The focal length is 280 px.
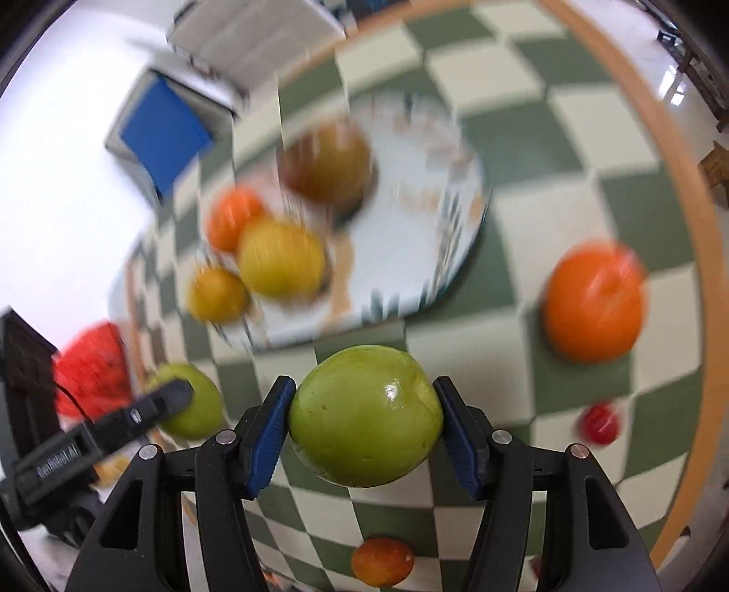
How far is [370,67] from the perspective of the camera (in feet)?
0.627

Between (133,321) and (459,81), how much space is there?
0.685 m

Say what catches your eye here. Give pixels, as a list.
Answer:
- small red fruit (600, 425)
- small orange fruit (382, 561)

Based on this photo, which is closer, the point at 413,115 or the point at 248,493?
the point at 248,493

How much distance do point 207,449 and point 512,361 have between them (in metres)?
0.168

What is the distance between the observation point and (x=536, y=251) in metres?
0.148

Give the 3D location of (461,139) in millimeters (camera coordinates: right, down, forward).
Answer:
(59, -102, 139)

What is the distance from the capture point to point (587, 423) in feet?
0.400

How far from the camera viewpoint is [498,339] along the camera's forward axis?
0.162 m

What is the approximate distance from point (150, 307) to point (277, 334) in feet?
1.198

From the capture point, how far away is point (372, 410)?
74mm

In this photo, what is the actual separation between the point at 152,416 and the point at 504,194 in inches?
9.35

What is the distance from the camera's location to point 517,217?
0.152 meters

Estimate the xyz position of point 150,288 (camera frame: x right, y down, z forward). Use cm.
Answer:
(-38.0, -3.8, 39.8)

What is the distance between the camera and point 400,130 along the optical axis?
0.168 metres

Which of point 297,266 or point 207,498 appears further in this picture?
point 297,266

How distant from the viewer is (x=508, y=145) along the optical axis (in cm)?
14.9

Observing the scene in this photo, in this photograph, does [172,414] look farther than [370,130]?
No
